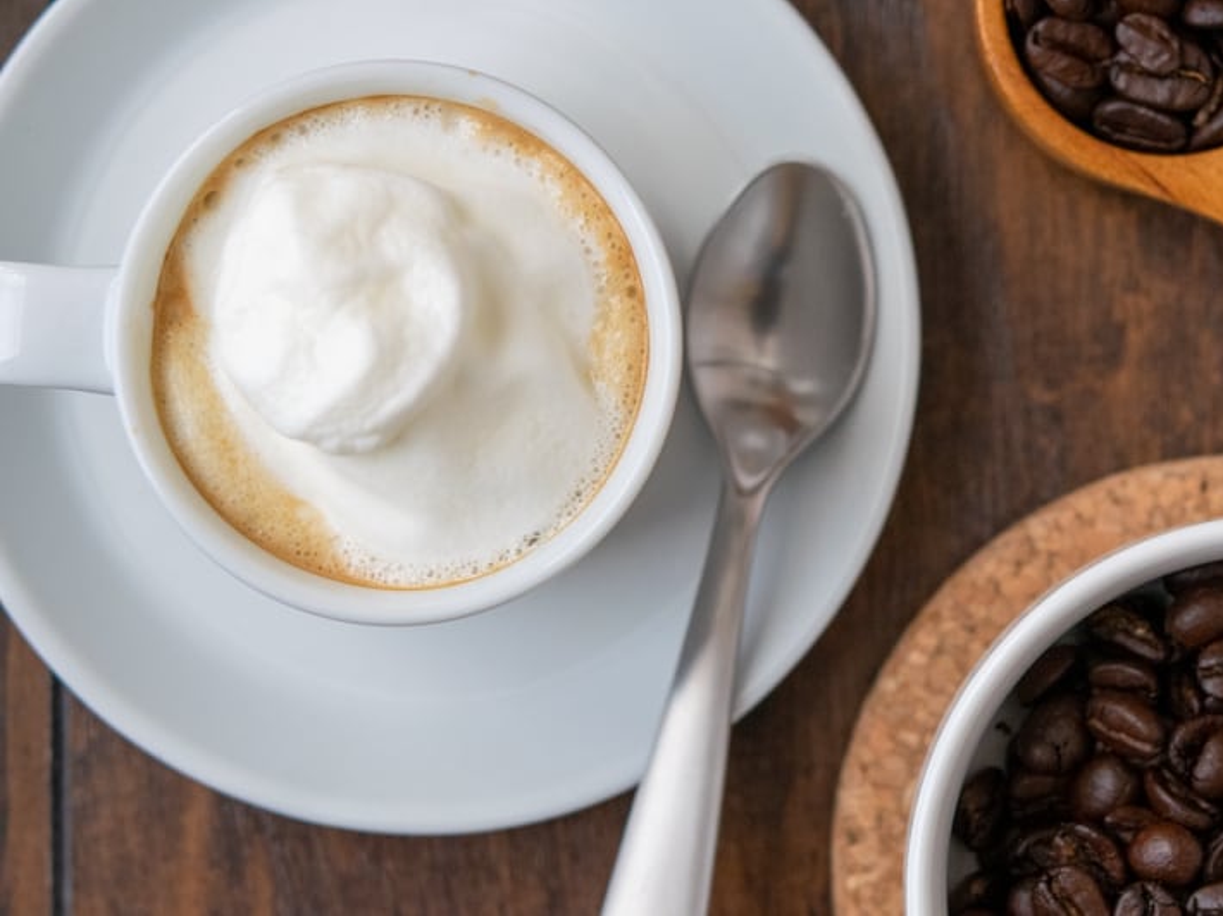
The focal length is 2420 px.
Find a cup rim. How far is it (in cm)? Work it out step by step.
Location: (281, 570)
Opposite edges: (111, 302), (674, 389)
Size in pixels = √((674 - 111)² + (389 - 302)²) = 570 px
Actual size ≈ 7.6 cm
Depth = focal length · actual size / size in pixels = 2420 · 7.6 / 570 = 32.3 cm
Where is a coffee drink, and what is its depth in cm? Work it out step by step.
Location: (397, 341)
Opposite edges: (155, 314), (645, 369)
Size in pixels = √((645 - 155)² + (369 - 314)²) = 493 px
Actual size ≈ 6.6 cm
Depth = focal length · actual size / size in pixels = 2420 · 6.6 / 493 = 32.4 cm
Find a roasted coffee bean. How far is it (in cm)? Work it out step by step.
Location: (1070, 853)
Opposite edges: (1015, 846), (1123, 860)
Size in pixels = √((1123 - 1015)² + (860 - 846)²) = 109 px
Actual size ≈ 1.5 cm
Depth = focal length · actual size / size in pixels = 2420 · 1.5 / 109 = 33.3 cm
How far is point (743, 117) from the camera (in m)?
0.345
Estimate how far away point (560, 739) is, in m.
0.349
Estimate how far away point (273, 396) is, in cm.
31.1
